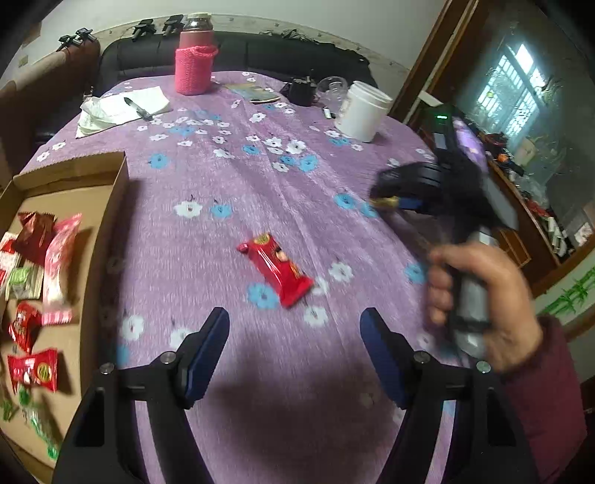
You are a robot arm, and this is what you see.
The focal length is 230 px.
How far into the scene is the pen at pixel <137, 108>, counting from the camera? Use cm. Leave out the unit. 27.8
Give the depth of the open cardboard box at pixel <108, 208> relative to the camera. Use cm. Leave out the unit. 13.8
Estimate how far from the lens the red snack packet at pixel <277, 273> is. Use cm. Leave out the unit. 17.6
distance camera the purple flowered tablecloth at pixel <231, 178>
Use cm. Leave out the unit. 23.4
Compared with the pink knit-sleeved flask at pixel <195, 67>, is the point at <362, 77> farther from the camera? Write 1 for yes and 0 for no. 1
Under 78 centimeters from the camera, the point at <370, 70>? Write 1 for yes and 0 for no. 0
